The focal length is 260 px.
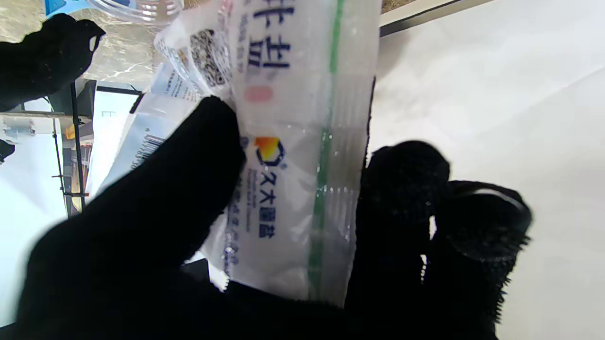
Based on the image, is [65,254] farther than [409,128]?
No

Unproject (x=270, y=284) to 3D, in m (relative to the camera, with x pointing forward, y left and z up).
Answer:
(0.068, 0.009, -0.029)

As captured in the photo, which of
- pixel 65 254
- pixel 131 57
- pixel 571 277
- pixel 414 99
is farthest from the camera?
pixel 131 57

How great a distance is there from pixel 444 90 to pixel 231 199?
1.553 ft

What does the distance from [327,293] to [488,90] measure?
0.454 m

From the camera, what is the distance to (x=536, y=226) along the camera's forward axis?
1.162 ft

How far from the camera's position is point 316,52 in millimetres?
64

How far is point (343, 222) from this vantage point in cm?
7.1

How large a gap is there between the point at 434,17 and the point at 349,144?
500mm

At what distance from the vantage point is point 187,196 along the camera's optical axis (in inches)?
2.44

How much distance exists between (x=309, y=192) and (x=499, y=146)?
0.433 m

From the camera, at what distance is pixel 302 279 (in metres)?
0.068

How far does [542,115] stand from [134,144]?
0.470 m

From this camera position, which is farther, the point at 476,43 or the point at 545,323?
the point at 476,43

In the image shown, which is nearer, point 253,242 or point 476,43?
point 253,242

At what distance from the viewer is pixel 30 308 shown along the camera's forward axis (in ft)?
0.154

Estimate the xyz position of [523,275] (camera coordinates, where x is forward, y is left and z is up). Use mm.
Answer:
(364, -310, -144)

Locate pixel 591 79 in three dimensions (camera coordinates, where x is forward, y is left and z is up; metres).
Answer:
(0.315, -0.358, 0.119)

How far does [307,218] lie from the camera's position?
67 mm

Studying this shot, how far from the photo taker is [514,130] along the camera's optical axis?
373 mm

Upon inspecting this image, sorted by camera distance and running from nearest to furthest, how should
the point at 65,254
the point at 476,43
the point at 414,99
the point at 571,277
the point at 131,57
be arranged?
the point at 65,254 < the point at 571,277 < the point at 476,43 < the point at 414,99 < the point at 131,57

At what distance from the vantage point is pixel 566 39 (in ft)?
1.082
